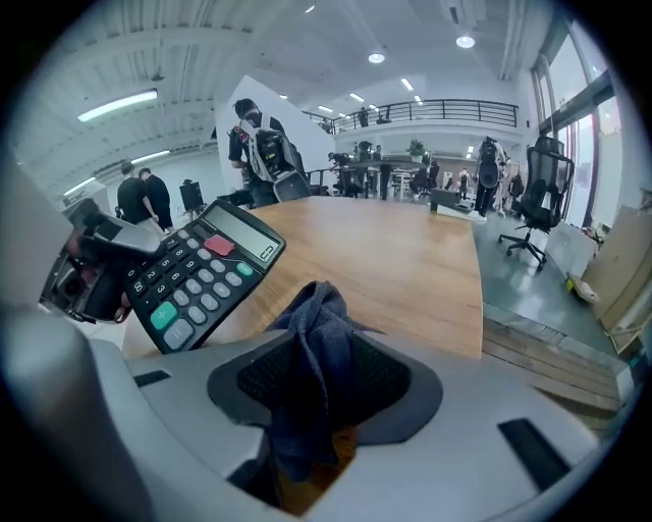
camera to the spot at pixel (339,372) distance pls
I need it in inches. The spot at pixel (339,372) sits about 3.6 in away.
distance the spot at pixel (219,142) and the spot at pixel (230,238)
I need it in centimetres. 375.9 cm or so.
